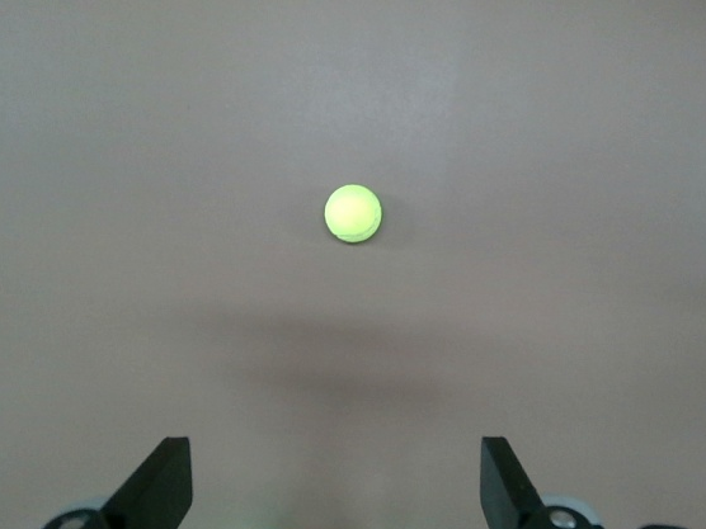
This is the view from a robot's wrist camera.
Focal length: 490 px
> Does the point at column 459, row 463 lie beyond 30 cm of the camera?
Yep
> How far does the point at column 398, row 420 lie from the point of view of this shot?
64.2 cm
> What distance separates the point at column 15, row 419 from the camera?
66.4 cm
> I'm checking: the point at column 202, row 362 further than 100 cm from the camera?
Nope
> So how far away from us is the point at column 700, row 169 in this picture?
57.5 cm
